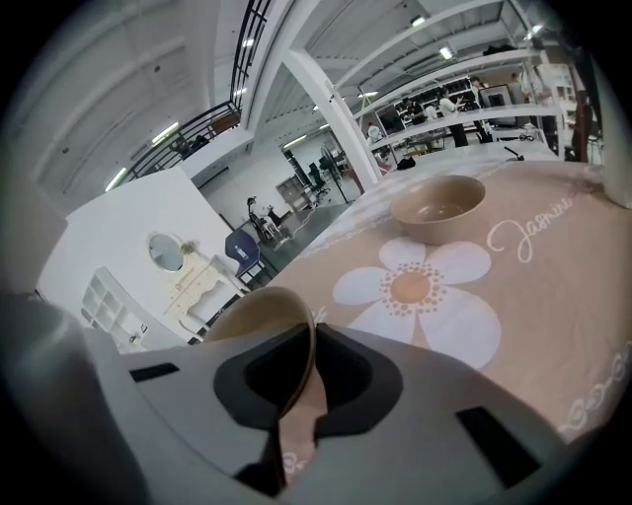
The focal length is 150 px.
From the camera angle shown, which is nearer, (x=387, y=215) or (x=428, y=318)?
(x=428, y=318)

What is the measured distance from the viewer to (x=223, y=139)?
2.730 m

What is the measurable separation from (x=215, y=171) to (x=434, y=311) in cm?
510.7

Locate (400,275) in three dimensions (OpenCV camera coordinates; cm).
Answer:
(9.7, 2.8, 15.3)

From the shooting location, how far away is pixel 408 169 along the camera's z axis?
1.453 metres

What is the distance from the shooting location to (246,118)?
2.489 metres

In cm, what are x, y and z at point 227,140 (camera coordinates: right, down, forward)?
(-205.0, -261.9, 277.9)

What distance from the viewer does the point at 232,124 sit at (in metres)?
2.906

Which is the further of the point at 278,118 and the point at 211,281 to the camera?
the point at 278,118

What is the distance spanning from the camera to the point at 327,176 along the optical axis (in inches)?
237.20

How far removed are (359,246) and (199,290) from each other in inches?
78.18

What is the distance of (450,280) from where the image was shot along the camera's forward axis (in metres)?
0.111

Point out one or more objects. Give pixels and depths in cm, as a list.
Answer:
- printed daisy (416, 289): 12.9 cm

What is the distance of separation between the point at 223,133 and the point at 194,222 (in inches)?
112.97

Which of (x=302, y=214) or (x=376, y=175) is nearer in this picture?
(x=376, y=175)

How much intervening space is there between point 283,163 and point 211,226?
400.5 cm

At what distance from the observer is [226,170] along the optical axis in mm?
3537

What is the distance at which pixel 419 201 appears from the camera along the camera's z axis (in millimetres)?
183
